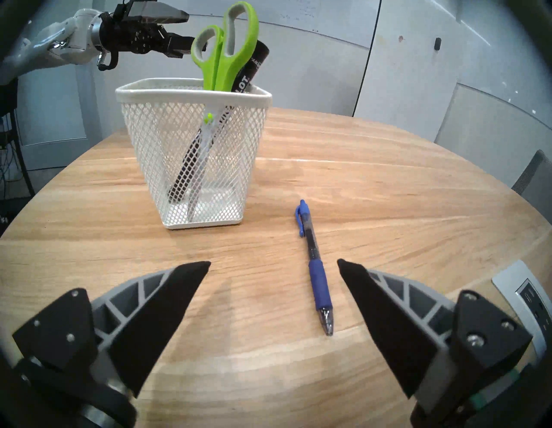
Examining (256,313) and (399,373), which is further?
(256,313)

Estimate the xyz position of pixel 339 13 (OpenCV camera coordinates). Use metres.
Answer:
(0.579, -1.691, 1.532)

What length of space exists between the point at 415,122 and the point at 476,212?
227.4cm

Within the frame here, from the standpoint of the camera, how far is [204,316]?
0.395ft

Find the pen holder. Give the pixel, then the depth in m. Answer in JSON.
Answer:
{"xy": [191, 143], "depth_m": 0.132}

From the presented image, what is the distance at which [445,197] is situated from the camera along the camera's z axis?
313 millimetres

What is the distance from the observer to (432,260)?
0.186 m

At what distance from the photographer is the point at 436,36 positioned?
1.472 meters

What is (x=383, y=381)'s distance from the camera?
0.323 feet

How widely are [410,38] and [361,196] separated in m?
2.208

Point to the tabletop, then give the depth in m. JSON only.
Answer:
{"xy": [388, 186], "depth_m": 0.312}

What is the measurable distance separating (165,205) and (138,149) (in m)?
0.050

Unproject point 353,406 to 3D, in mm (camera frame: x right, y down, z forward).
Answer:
(42, 102, 88)

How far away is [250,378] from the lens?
96mm

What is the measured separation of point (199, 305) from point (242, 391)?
0.055m

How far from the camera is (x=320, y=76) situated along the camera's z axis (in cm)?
184.3

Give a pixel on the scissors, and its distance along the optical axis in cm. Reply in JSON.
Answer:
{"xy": [226, 56], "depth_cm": 16.2}

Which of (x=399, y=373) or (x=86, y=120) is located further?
(x=86, y=120)

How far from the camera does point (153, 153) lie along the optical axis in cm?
12.7

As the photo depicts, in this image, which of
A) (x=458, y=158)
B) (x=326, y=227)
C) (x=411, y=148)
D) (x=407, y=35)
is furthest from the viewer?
(x=407, y=35)
